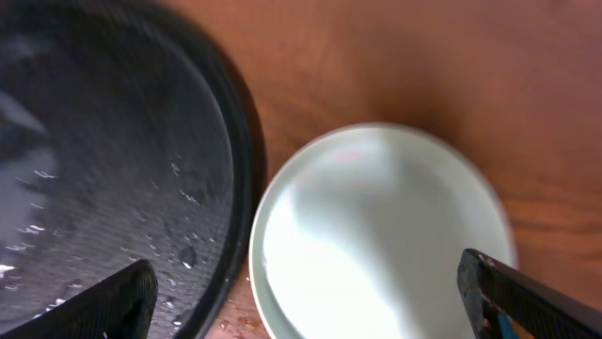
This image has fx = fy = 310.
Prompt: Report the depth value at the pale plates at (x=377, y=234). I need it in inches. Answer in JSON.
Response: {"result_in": 9.4}

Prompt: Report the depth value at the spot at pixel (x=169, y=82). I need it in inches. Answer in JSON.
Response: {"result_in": 9.8}

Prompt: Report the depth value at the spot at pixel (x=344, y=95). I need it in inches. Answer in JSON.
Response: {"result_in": 10.5}

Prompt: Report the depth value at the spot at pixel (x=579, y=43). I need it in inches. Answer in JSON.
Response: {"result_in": 12.1}

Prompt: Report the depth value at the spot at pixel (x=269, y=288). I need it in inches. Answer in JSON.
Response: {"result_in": 8.7}

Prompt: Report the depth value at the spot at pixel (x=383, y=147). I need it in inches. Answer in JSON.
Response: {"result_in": 9.5}

